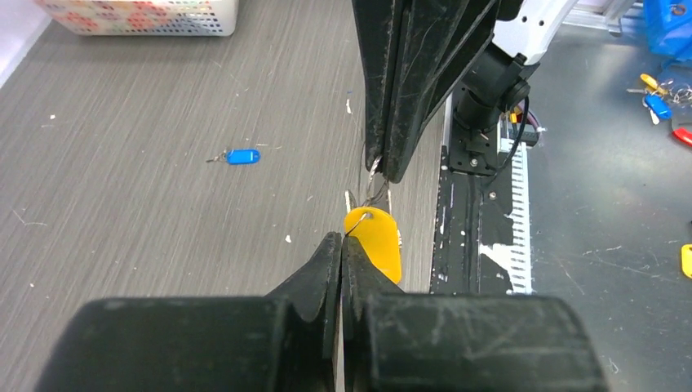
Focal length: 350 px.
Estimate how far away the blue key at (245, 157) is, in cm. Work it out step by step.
Physical span ≈ 4.9 cm
Edges: (226, 157), (259, 157)
Apparent span = 259 - 226 = 33 px
Depth = focal length * physical span / apparent span = 350 * 4.9 / 33 = 52.0 cm
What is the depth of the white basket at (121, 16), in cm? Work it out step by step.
Physical span ≈ 28.5 cm
Edges: (52, 17), (236, 17)
Apparent span = 236 - 52 = 184 px
Depth = focal length * physical span / apparent span = 350 * 28.5 / 184 = 54.2 cm
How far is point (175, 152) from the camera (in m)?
0.519
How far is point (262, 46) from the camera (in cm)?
60.9
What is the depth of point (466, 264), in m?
0.461
